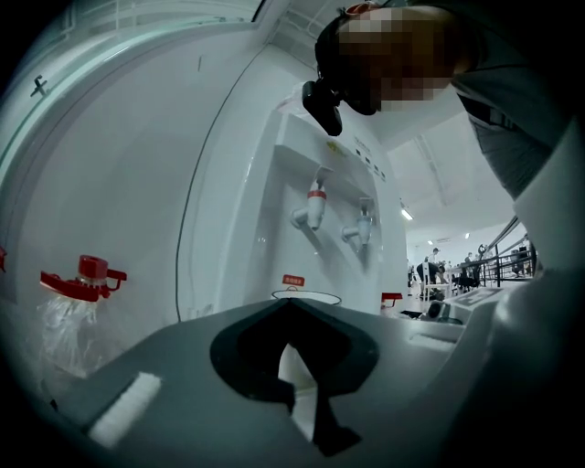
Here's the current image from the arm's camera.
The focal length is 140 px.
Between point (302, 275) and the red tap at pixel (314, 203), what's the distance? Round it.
11 cm.
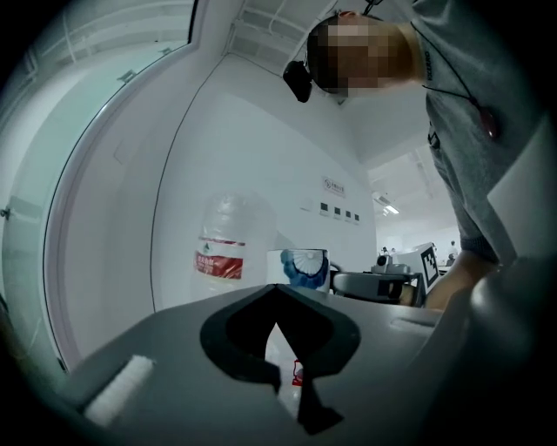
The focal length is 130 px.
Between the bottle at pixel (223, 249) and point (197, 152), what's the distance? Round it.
53 cm.
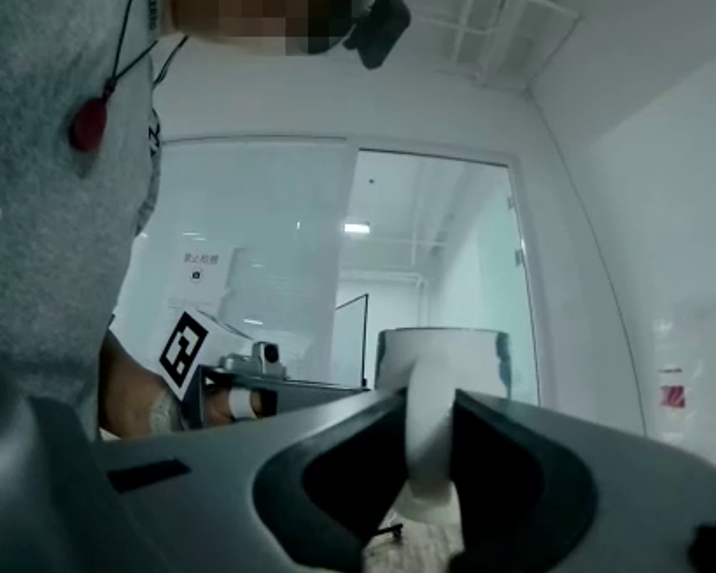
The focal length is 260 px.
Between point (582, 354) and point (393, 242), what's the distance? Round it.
368 cm.
